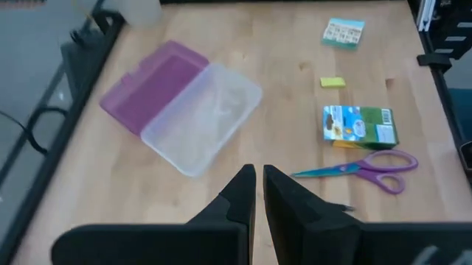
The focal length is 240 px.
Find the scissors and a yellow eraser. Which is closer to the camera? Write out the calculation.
Scissors: pixel (372, 172), depth: about 39.1 cm
Yellow eraser: pixel (330, 82), depth: about 48.6 cm
Comparison: 39.1 < 48.6
Closer: scissors
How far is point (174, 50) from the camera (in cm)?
54.0
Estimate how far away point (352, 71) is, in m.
0.497
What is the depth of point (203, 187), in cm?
41.4
